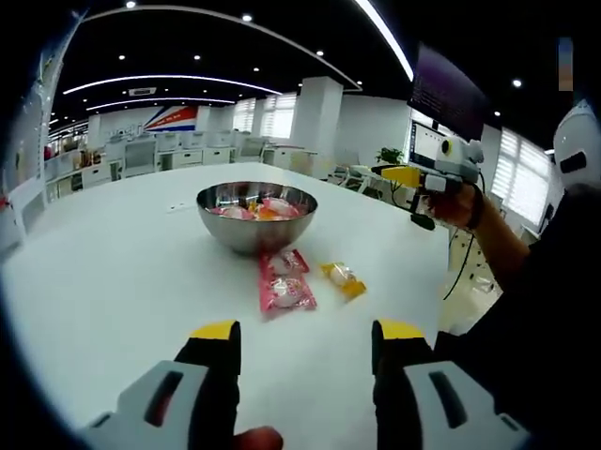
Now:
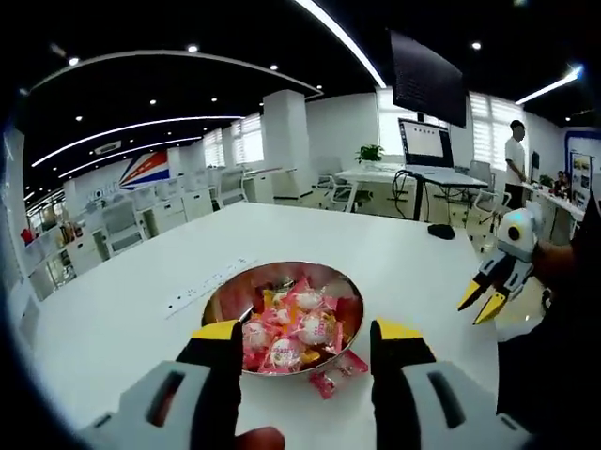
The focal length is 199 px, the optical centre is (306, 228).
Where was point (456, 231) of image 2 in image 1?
[437, 224]
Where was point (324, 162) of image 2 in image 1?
[345, 155]
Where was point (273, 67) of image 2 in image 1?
[319, 52]
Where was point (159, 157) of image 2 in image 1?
[189, 111]
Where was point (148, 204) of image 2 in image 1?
[170, 149]
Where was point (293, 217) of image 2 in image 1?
[297, 179]
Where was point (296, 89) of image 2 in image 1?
[336, 79]
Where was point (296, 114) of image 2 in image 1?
[330, 103]
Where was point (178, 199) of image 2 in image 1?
[199, 151]
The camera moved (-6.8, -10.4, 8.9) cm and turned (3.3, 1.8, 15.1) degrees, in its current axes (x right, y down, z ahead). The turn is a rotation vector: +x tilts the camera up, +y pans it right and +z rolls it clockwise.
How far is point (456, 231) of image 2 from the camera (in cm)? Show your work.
In image 1: (437, 224)
Lens distortion: too large to triangulate
Depth ≈ 55.7 cm
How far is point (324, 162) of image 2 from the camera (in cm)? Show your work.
In image 1: (345, 155)
Lens distortion: small
Corrected for the turn = (345, 155) rotated by (-3.3, -1.8, -15.1) degrees = (320, 161)
Disparity in x = 320 − 324 = -4 px, too small to triangulate
Depth ≈ 320.2 cm
